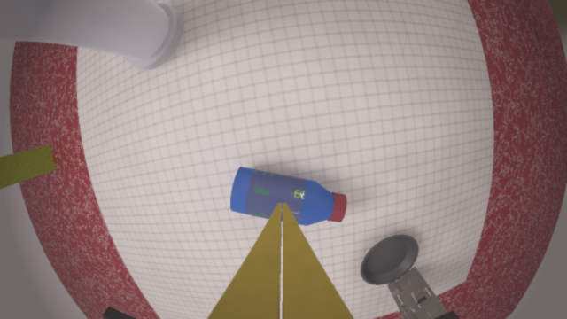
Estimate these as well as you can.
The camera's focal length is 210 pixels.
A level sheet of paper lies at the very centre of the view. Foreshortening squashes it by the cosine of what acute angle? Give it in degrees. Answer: 11 deg
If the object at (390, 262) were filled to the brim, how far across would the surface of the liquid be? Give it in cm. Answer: 8 centimeters
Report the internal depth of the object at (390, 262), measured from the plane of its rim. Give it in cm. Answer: 1 centimeter
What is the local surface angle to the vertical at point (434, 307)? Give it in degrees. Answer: 0 deg
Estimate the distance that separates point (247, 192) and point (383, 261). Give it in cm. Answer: 21 centimeters
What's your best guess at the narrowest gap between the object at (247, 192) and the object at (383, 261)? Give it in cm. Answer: 7 centimeters
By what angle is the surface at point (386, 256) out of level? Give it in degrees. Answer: 0 deg
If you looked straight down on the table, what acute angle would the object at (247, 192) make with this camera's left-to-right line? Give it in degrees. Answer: 11 deg
